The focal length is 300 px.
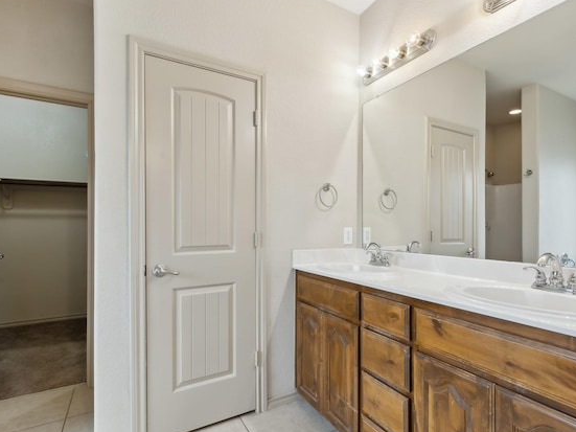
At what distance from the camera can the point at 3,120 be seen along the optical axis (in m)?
3.19

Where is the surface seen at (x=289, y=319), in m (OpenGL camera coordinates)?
(0.01, -0.68, -2.00)

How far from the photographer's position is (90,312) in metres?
2.12

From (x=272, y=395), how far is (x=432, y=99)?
208 centimetres

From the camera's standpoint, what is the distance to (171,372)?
5.41 ft

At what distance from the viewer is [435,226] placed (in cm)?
177

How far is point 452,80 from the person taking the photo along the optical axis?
5.41ft

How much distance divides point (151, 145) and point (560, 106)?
192 centimetres

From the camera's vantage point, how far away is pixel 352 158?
88.1 inches

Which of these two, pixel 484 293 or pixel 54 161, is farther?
pixel 54 161

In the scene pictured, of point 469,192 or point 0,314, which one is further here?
point 0,314

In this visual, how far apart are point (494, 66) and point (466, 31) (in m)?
0.26

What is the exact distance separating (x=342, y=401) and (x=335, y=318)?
40 centimetres

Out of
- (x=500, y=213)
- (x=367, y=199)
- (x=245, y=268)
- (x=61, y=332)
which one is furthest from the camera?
(x=61, y=332)

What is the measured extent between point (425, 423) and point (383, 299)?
0.45m

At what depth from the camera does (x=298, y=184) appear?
2.03 m

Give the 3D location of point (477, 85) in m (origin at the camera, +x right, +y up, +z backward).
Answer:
(0.99, 0.68, -1.54)

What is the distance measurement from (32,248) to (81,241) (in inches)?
17.5

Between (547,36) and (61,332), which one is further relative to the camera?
(61,332)

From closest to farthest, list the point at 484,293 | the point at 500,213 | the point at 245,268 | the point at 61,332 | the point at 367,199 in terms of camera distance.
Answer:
the point at 484,293, the point at 500,213, the point at 245,268, the point at 367,199, the point at 61,332

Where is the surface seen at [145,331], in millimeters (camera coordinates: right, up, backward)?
(-731, -594, -1585)

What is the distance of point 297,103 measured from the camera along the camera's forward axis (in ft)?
6.67

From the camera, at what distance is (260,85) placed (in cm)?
190
